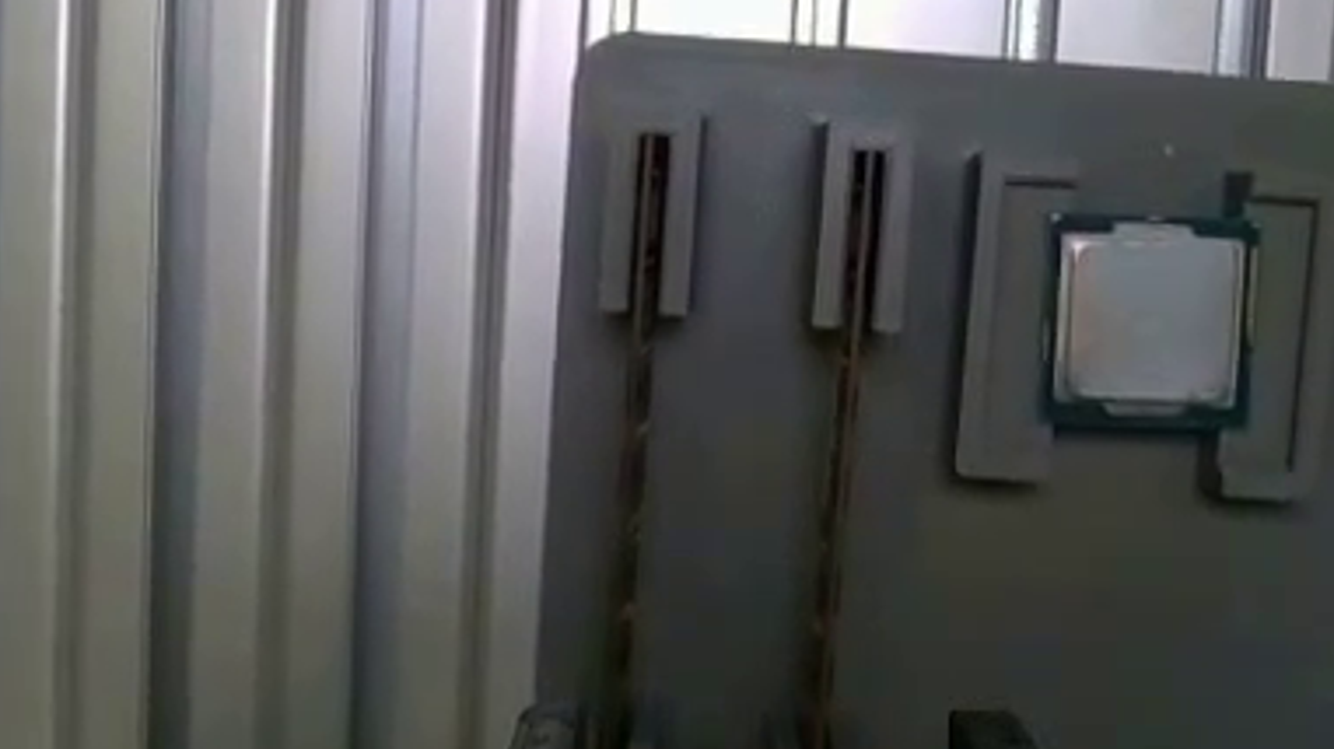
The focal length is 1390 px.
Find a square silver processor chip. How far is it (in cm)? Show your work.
Position in the image: (1146, 341)
Opposite edges: (1145, 419), (1153, 220)
Apparent size = √((1153 − 1145)² + (419 − 220)²) = 199 px
Real size ≈ 3.5 cm
Depth = focal length × real size / apparent size = 1390 × 3.5 / 199 = 24.4 cm
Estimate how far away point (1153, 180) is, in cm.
24.8
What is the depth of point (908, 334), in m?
0.249
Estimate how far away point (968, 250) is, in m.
0.246
